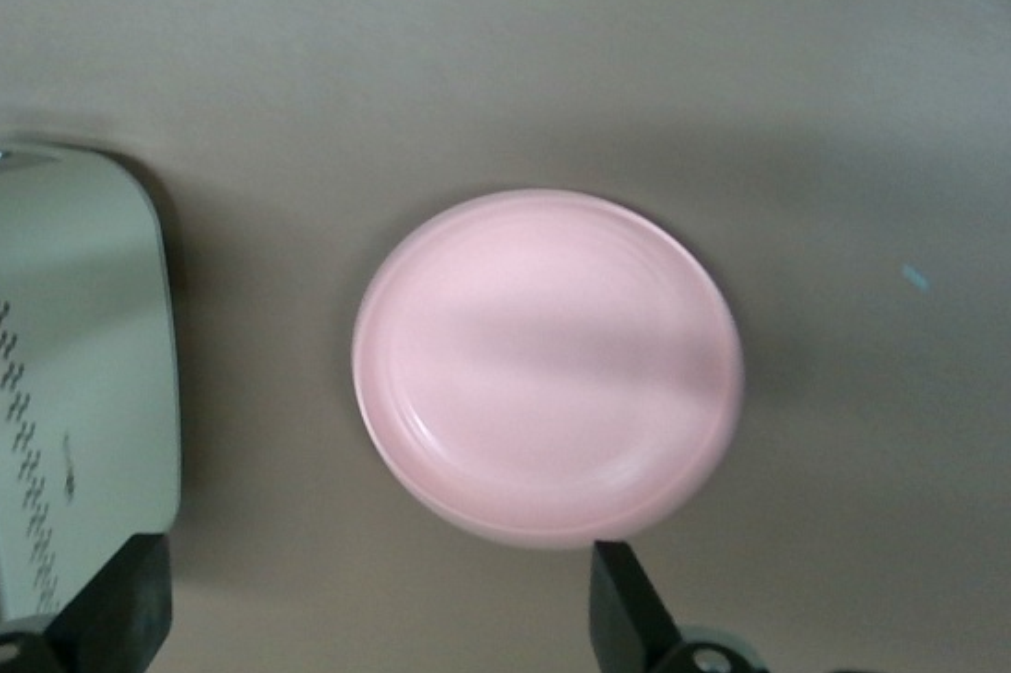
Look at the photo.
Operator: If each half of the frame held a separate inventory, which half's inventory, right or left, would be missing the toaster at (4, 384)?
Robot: Right
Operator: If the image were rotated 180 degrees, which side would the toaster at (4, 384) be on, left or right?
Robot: Right
